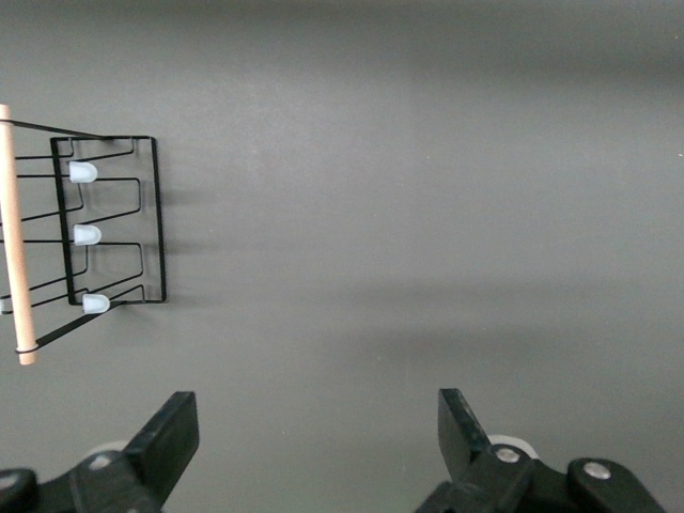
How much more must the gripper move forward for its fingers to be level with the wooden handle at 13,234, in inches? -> 9 inches
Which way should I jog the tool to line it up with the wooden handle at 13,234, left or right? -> Left
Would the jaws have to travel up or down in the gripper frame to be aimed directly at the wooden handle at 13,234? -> Up
